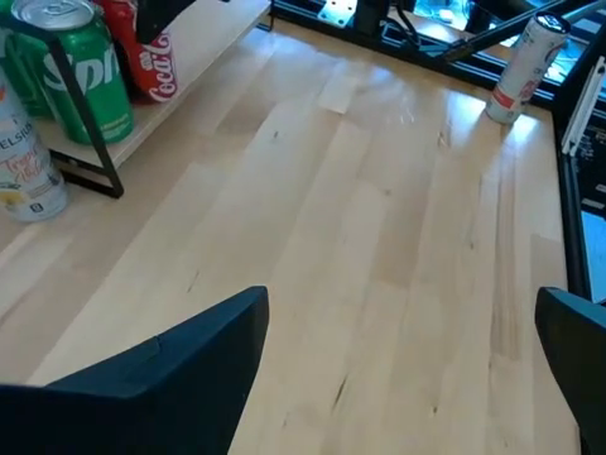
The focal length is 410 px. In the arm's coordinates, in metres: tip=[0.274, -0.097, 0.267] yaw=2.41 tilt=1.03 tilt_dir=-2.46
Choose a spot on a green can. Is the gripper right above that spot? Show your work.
Green can: at (85, 27)
Going straight down, the gripper lands: below the image
Gap right in the image: about -0.209 m
Gap up in the image: about 0.273 m
Image right, in the arm's axes = (cos(yaw), sin(yaw)) = (cos(2.41), sin(2.41)) = (-0.744, 0.668)
Image up, in the arm's axes = (-sin(yaw), cos(yaw)) = (-0.668, -0.744)
Move = gap right * image right + gap up * image up = -0.209 * (-0.744, 0.668) + 0.273 * (-0.668, -0.744) = (-0.027, -0.343) m
Target = tip + move = (0.274, -0.097) + (-0.027, -0.343) = (0.247, -0.440) m
Length of the move = sqrt((-0.027)^2 + (-0.343)^2) = 0.344 m
Lined up (within 0.02 m)? 0.344 >= 0.02, so no
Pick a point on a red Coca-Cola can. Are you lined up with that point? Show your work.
Red Coca-Cola can: at (149, 57)
Going straight down, the gripper lands: below the image
Gap right in the image: about -0.185 m
Gap up in the image: about 0.331 m
Image right, in the arm's axes = (cos(yaw), sin(yaw)) = (cos(2.41), sin(2.41)) = (-0.744, 0.668)
Image up, in the arm's axes = (-sin(yaw), cos(yaw)) = (-0.668, -0.744)
Move = gap right * image right + gap up * image up = -0.185 * (-0.744, 0.668) + 0.331 * (-0.668, -0.744) = (-0.083, -0.370) m
Target = tip + move = (0.274, -0.097) + (-0.083, -0.370) = (0.191, -0.467) m
Length of the move = sqrt((-0.083)^2 + (-0.370)^2) = 0.379 m
Lined up (within 0.02 m)? 0.379 >= 0.02, so no
